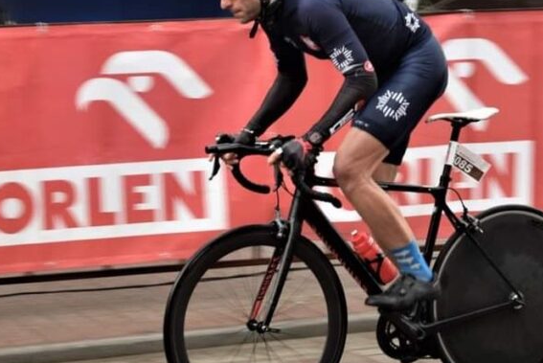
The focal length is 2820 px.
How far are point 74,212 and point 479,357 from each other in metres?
3.39

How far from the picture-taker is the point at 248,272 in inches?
438

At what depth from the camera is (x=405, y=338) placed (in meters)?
11.5

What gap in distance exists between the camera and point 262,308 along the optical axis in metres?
11.1

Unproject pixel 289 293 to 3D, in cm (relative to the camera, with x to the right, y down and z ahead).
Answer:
(7, 44, 1112)

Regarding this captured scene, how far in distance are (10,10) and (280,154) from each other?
7.68 metres

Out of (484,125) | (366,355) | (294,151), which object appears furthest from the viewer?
(484,125)

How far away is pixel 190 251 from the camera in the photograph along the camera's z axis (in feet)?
49.2

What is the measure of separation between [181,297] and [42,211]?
3835mm

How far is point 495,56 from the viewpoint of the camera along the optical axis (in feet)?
52.7

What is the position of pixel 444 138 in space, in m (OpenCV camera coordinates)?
(0.99, -0.25, 16.06)

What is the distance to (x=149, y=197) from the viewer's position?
1482 centimetres

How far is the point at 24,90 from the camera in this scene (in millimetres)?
14563

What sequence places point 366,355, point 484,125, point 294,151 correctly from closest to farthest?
point 294,151 → point 366,355 → point 484,125

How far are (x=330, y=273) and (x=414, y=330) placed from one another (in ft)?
1.49

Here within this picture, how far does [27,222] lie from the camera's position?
14.4 metres

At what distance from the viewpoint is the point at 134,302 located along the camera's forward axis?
15.8 meters

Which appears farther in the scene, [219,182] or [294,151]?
[219,182]

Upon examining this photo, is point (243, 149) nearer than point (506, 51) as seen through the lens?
Yes

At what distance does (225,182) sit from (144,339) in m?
1.55

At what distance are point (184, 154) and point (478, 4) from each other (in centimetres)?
1484

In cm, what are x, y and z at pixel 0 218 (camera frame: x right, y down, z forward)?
(-138, 19, 1435)
